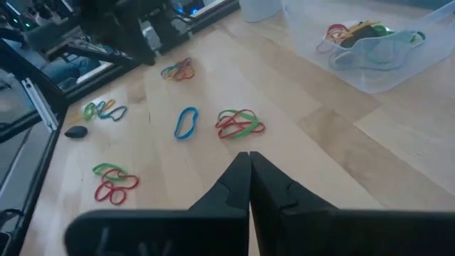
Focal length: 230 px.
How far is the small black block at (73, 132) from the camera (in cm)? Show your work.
Actual size ≈ 4.9 cm
Opposite edges: (65, 132), (87, 132)
Apparent size = 87 - 65 = 22 px
Depth = focal length * actual size / apparent size = 230 * 4.9 / 22 = 51.2 cm
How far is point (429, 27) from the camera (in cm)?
33.3
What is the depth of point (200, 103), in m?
0.415
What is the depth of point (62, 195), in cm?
37.8
